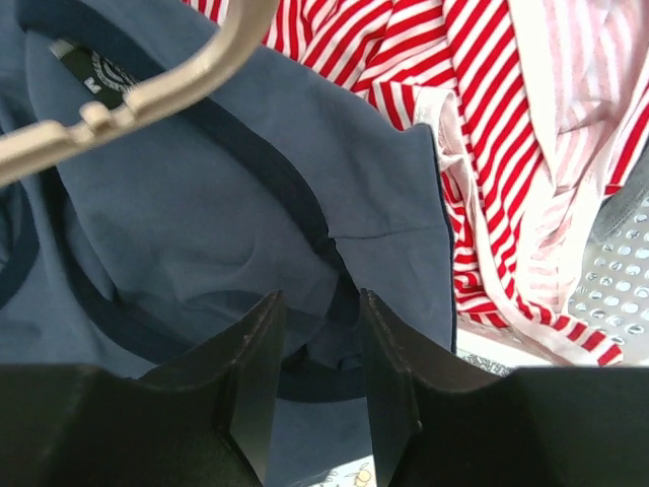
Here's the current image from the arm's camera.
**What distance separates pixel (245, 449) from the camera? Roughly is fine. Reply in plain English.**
Depth: 8 centimetres.

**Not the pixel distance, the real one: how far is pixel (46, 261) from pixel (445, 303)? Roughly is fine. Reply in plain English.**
Roughly 20 centimetres.

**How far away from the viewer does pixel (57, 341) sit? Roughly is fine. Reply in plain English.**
Estimated at 20 centimetres.

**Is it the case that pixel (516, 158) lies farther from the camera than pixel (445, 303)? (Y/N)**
Y

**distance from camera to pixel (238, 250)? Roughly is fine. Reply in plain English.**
Estimated at 18 centimetres.

